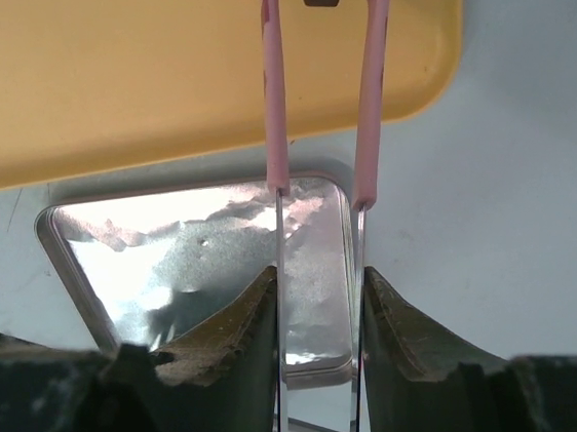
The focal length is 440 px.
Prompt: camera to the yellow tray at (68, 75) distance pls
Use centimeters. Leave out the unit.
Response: 21.9

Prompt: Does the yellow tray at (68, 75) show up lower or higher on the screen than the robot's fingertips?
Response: higher

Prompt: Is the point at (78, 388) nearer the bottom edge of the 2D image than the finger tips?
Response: yes

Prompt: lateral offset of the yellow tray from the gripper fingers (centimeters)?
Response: left by 12.5

